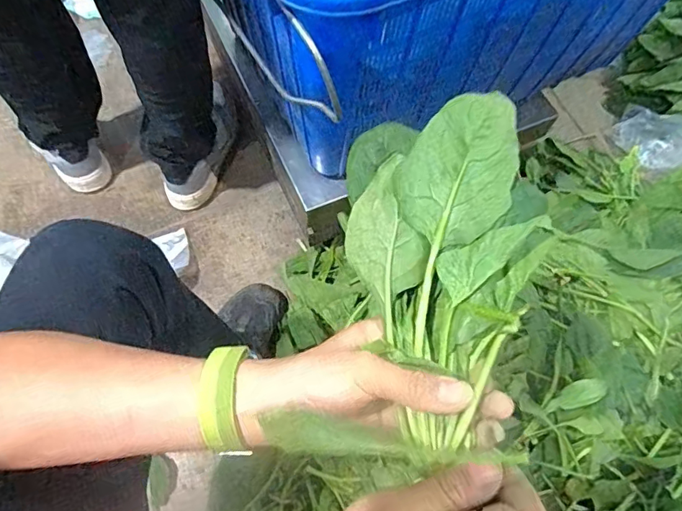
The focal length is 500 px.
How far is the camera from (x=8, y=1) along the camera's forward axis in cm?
62.2

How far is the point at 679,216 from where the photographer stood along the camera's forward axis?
0.96m

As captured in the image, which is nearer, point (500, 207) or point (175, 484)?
point (500, 207)

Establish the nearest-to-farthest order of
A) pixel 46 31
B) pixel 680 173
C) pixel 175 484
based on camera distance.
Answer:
pixel 46 31, pixel 175 484, pixel 680 173

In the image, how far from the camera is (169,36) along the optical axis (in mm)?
670

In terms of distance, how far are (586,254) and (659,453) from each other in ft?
1.05

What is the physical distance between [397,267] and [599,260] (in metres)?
0.62

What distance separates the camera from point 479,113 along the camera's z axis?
1.149ft

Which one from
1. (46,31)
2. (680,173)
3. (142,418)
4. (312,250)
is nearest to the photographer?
(142,418)

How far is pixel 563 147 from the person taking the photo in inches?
41.84

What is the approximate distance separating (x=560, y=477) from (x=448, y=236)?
53.9cm

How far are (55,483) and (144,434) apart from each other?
171 millimetres

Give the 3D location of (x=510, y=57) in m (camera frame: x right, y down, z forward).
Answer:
(0.244, -0.285, 0.718)

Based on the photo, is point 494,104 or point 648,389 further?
point 648,389

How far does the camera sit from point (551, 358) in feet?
2.21

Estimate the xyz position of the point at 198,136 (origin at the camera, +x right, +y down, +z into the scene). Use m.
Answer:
(-0.242, -0.203, 0.850)

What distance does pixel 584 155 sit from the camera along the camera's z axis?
1042mm

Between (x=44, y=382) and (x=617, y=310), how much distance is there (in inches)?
29.70

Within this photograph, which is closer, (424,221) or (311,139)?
(424,221)

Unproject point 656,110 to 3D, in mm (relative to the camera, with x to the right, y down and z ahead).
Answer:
(693, -319, 1096)

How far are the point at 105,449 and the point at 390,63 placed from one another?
49.2 cm

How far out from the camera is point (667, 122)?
107.3 cm

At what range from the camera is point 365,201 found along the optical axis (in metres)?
0.34
